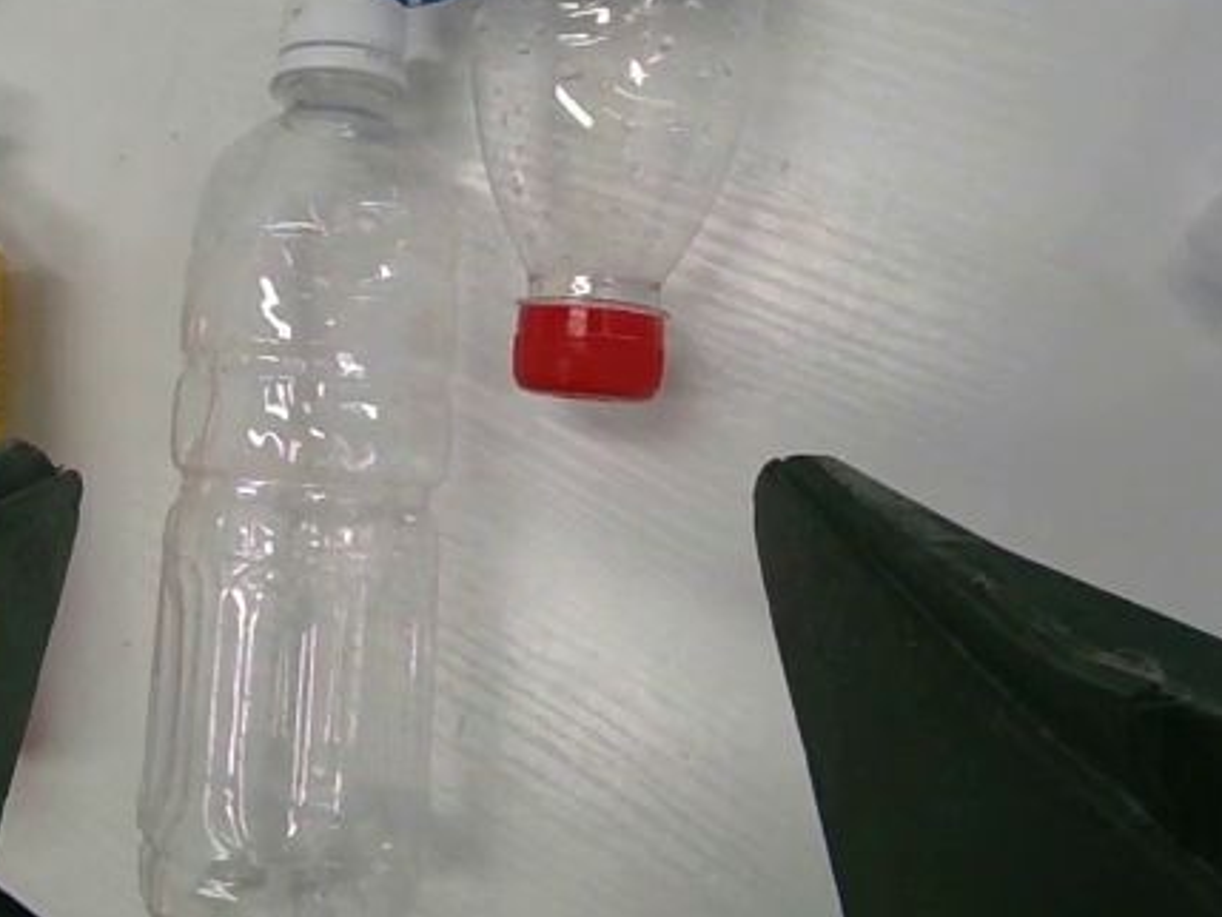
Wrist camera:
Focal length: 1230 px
Operator: Which direction, right or left, would you tug the bottle @ <283, 810> to get it farther from the middle of the image?
Robot: left
Operator: If the camera were pointing due south, would the bottle @ <283, 810> be west or east of the red cap @ <585, 343>?
Robot: east
